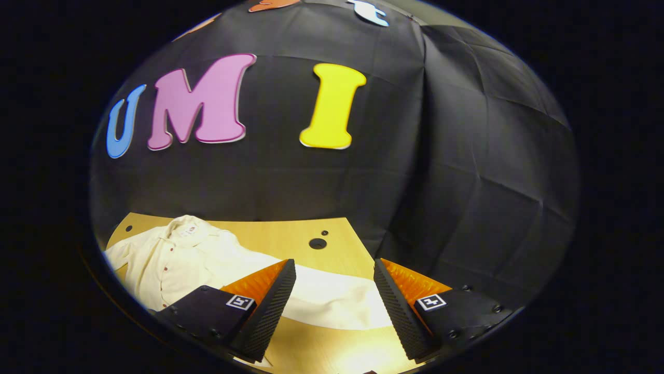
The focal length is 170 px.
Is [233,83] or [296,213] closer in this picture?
[233,83]

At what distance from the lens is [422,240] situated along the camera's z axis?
1.992 ft

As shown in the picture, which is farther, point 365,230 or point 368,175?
point 365,230

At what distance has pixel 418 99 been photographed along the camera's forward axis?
509mm

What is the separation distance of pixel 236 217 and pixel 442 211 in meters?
0.768

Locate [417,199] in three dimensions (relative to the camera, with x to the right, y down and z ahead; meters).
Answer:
(0.356, 0.037, 0.636)

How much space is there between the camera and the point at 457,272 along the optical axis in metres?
0.448

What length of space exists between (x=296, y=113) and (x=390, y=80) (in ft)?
1.198

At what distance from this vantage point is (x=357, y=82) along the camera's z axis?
16.13 inches

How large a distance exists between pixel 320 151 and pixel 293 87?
0.784 feet

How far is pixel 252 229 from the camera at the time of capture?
19.34 inches

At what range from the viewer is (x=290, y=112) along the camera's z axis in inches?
15.72

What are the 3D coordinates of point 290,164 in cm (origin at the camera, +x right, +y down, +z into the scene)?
(-12.9, -9.2, 48.0)

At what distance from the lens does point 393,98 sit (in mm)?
479

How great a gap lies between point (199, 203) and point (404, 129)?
81.3 cm

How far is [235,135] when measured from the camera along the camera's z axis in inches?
14.61

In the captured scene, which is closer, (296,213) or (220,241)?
(220,241)
